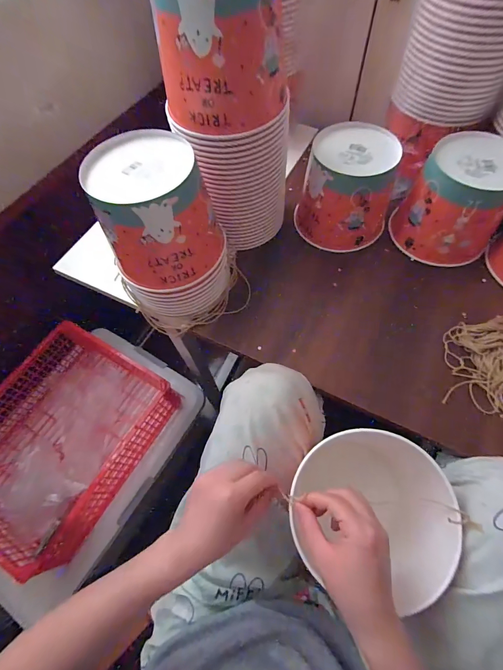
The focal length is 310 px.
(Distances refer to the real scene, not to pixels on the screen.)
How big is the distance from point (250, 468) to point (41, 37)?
3.363 ft

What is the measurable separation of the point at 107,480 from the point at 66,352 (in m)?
0.42

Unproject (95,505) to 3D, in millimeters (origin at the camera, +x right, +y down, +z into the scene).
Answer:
(-384, 418, 764)

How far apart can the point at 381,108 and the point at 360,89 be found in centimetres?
6.6

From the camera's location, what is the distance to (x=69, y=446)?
865 millimetres

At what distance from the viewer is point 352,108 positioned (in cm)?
70.8

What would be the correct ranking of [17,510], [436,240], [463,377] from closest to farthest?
1. [463,377]
2. [436,240]
3. [17,510]

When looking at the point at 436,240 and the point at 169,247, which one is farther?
the point at 436,240

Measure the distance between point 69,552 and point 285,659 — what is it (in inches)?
23.70

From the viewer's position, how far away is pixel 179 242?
15.40 inches

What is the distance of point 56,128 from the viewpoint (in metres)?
0.83

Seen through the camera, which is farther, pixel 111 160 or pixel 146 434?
pixel 146 434

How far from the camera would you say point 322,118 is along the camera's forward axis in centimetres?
73.5

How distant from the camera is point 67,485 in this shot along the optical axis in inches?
31.72

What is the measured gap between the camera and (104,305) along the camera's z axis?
1.01 meters

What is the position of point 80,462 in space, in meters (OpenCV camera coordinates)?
(-0.465, 0.346, 0.845)

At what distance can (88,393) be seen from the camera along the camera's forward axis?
37.28 inches

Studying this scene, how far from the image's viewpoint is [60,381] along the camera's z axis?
0.96m

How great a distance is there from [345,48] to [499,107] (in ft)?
1.13

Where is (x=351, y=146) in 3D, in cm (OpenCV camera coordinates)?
(15.7, -29.6, 48.8)

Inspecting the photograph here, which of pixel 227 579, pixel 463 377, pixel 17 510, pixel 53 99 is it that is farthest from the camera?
pixel 53 99

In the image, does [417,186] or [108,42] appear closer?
[417,186]

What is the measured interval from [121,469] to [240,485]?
0.62 metres
